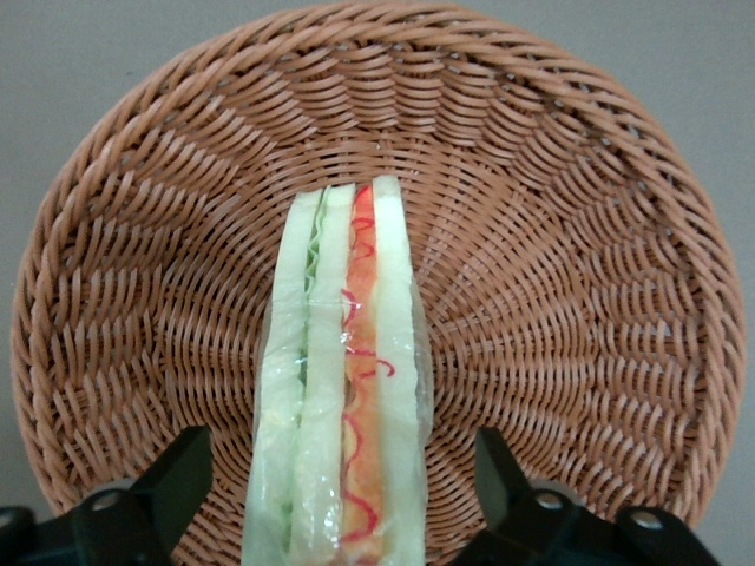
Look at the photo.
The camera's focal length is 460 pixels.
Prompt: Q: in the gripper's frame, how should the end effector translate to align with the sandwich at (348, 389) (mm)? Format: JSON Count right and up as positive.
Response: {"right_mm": 2, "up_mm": 27}

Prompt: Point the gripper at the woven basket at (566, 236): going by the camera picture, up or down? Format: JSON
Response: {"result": "up"}

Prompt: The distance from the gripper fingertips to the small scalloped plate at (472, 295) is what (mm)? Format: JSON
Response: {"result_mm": null}

